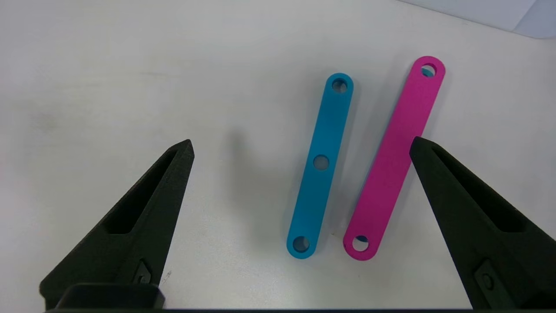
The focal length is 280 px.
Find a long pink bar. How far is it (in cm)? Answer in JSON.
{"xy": [418, 97], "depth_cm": 17.0}
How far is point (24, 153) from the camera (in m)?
0.193
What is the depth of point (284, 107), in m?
0.187
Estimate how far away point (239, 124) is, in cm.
18.7
